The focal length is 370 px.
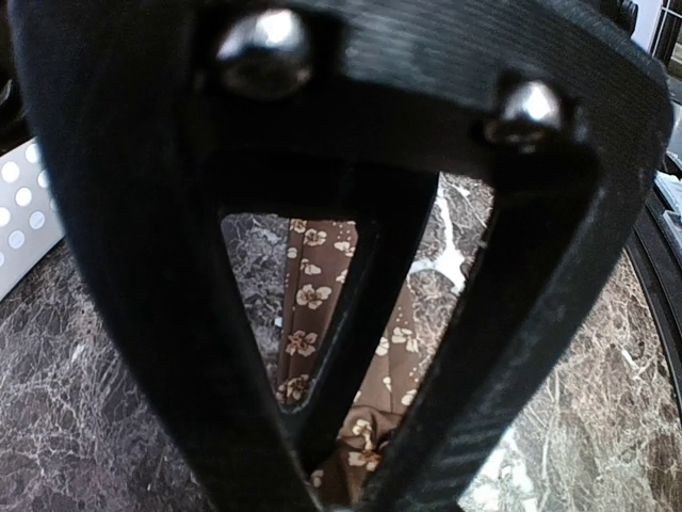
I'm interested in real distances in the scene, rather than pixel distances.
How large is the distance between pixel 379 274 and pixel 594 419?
0.111 meters

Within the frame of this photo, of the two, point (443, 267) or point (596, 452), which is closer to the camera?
point (596, 452)

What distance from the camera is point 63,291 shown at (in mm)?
142

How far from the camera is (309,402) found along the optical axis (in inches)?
3.08

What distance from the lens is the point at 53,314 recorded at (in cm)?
13.3

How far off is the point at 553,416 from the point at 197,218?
0.135 meters

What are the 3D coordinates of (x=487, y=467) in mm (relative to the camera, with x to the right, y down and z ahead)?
(50, 67, 97)

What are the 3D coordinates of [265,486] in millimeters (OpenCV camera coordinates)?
(-8, 27, 37)

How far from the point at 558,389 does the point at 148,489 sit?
147 mm

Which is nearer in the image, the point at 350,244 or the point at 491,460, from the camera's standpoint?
the point at 491,460

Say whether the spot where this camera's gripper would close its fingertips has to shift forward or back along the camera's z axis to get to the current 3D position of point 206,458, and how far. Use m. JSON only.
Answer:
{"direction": "back", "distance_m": 0.059}

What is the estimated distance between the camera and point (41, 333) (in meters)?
0.126

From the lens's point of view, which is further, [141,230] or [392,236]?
[392,236]

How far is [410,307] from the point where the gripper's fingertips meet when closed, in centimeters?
6.4

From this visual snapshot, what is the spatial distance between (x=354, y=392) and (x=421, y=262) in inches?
3.53

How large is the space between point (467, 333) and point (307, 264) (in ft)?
0.369

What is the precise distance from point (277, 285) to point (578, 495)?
14.0 centimetres

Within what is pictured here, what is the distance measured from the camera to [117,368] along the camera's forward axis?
4.68 inches

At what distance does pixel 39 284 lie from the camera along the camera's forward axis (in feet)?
0.475

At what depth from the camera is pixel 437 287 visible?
5.79 inches

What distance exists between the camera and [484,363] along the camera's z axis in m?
0.035

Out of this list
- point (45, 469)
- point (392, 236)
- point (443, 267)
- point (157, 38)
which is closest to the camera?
point (157, 38)

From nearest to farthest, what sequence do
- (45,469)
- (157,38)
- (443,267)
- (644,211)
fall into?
(157,38)
(45,469)
(443,267)
(644,211)

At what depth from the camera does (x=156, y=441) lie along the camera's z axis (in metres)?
0.102

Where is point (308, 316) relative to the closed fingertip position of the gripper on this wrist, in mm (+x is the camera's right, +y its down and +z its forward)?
(-11, -33, 38)

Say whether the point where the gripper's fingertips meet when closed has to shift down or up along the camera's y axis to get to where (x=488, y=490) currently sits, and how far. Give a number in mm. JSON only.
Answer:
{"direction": "down", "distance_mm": 19}

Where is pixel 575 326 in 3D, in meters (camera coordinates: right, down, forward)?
(0.026, 0.007, 0.033)
